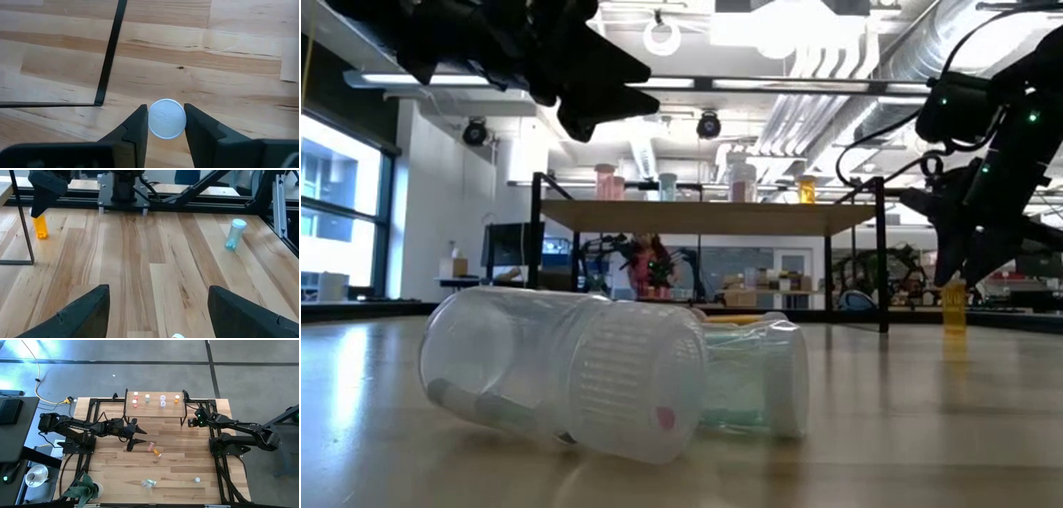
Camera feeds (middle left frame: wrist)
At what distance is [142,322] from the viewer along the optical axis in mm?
336

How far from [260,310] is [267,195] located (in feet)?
2.011

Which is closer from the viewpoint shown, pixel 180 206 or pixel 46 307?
pixel 46 307

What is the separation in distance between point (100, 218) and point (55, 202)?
123 mm

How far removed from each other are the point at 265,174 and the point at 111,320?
1.686 feet

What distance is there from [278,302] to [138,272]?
24.0cm

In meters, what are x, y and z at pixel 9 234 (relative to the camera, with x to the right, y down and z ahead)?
(-0.287, -0.041, 0.469)

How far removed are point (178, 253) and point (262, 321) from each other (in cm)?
40.2

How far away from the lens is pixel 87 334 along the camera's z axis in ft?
0.236

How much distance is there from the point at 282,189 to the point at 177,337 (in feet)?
1.582

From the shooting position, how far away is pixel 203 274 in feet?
1.409

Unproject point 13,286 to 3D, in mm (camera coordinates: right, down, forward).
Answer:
(-215, 52, 361)

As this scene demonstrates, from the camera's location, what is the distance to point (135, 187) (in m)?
0.583

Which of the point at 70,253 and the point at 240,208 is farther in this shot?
the point at 240,208

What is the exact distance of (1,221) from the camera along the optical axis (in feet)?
1.641

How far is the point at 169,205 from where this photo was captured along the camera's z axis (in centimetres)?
59.9

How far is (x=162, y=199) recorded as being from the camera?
600 millimetres

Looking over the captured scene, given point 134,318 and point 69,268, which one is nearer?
point 134,318

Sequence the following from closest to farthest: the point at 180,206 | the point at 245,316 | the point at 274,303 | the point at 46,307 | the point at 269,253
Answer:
the point at 245,316
the point at 46,307
the point at 274,303
the point at 269,253
the point at 180,206

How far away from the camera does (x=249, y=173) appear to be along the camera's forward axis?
1.870 m

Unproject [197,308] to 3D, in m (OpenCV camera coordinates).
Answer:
(0.074, 0.085, 0.366)

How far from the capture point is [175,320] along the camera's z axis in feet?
1.129

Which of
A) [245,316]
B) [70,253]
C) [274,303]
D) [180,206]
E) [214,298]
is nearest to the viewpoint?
[245,316]
